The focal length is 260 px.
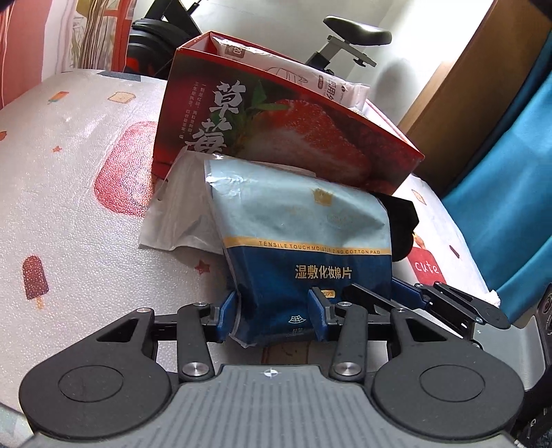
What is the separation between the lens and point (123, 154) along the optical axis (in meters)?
0.248

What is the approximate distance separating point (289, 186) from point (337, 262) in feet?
0.208

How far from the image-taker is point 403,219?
26.9cm

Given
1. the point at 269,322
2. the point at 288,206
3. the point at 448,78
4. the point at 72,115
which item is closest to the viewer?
the point at 269,322

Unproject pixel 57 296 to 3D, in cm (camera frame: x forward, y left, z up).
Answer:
(13.1, 15.2, -4.5)

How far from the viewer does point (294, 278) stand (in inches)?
6.32

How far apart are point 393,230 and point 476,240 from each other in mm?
455

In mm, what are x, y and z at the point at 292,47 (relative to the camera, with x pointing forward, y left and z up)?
(937, -93, 831)

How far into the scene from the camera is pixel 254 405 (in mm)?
48

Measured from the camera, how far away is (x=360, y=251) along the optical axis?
0.190 m

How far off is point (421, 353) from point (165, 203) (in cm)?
22.1

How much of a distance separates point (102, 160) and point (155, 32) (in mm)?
726

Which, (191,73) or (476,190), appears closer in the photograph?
(191,73)

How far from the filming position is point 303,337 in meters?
0.160

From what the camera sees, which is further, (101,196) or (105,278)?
(101,196)

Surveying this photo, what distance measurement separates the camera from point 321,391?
0.171ft

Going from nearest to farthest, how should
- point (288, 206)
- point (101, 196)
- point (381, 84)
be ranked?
1. point (288, 206)
2. point (101, 196)
3. point (381, 84)

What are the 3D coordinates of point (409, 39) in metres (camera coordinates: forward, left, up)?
(0.657, -0.519, 0.728)

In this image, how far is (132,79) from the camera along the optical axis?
1.287ft

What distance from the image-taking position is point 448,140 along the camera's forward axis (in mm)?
654

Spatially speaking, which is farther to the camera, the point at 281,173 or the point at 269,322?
the point at 281,173

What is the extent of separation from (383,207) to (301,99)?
0.127 m

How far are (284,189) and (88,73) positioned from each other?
506mm
